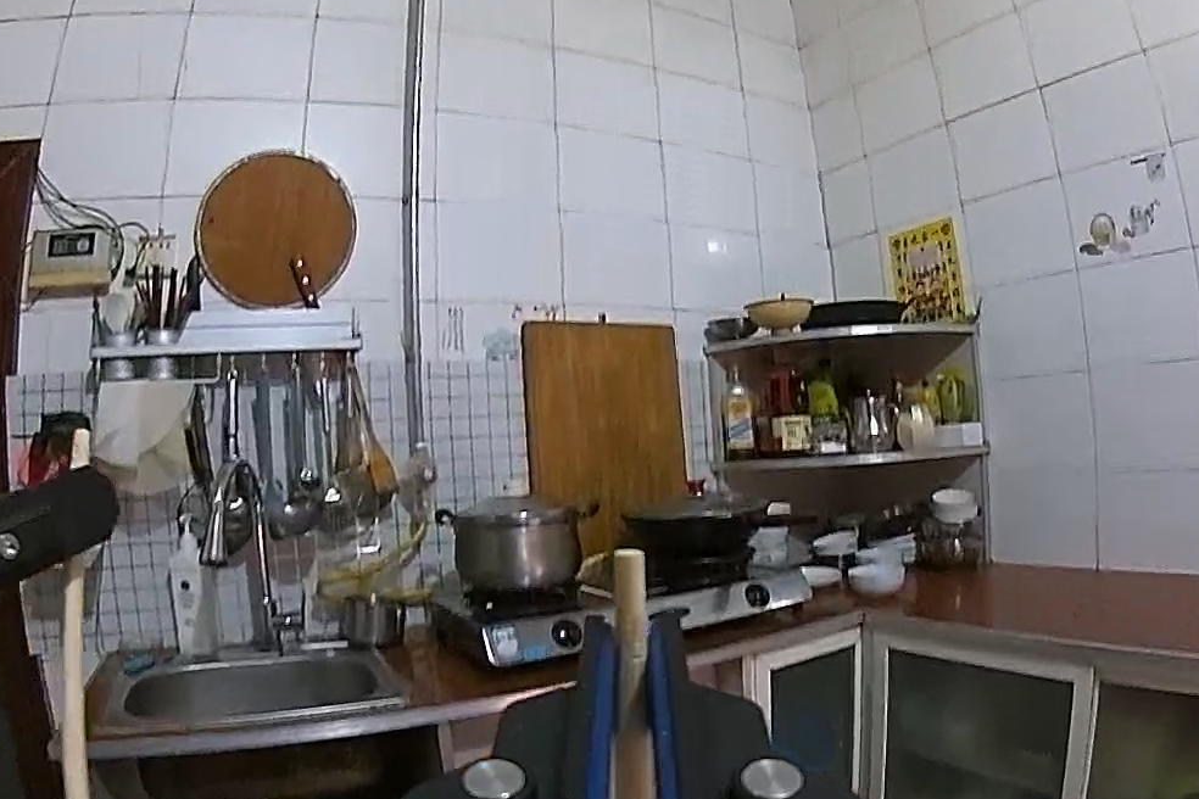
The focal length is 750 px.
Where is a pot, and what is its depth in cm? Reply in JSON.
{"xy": [518, 543], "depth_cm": 134.5}
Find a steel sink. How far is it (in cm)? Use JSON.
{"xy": [254, 689], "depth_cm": 111.2}
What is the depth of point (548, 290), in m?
1.827
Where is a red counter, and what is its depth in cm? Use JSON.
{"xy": [1113, 608], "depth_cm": 121.2}
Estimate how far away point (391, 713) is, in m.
1.027
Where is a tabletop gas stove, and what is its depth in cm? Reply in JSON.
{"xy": [706, 607], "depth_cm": 139.9}
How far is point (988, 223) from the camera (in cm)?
178.8
